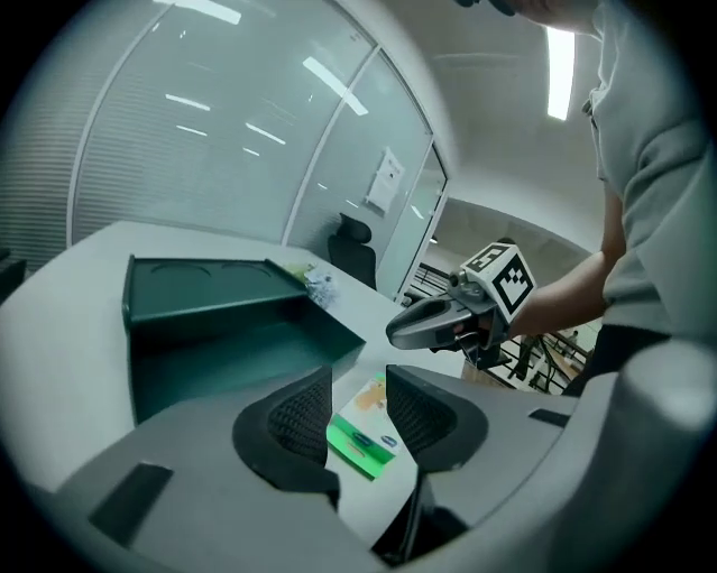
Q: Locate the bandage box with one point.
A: (361,443)
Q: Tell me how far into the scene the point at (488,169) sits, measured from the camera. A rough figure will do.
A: 209 centimetres
